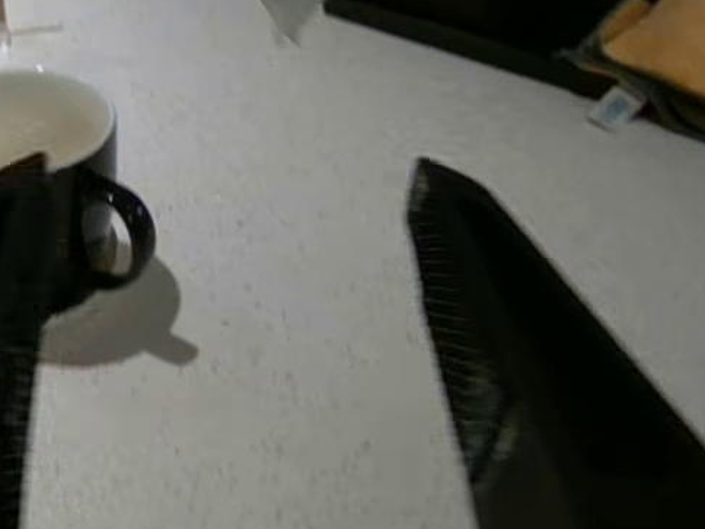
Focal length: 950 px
Operator: Find the distance between the spot at pixel column 214, row 63 and the camera.
A. 127 centimeters
B. 64 centimeters
C. 32 centimeters
Robot: B
Operator: From the camera, how far is the cup at column 10, row 134?
A. 62 centimeters
B. 43 centimeters
Robot: B
Operator: Check which of the spot at pixel column 662, row 153 and the spot at pixel column 632, row 6 is farther from the camera.
A. the spot at pixel column 662, row 153
B. the spot at pixel column 632, row 6
Robot: B
Operator: Which is the far one, the spot at pixel column 257, row 15 or the spot at pixel column 589, row 244?
A. the spot at pixel column 589, row 244
B. the spot at pixel column 257, row 15
Robot: B
